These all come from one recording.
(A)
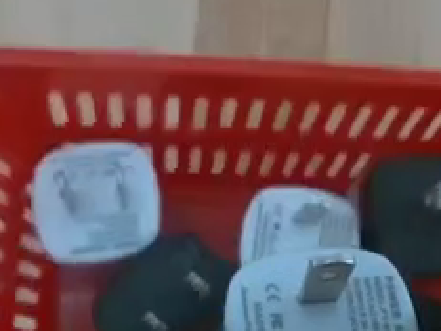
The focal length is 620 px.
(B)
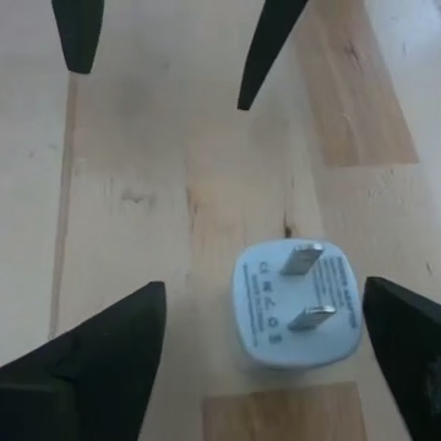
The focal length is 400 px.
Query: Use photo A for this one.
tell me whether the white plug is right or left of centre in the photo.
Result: Left
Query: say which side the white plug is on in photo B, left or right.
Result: Right
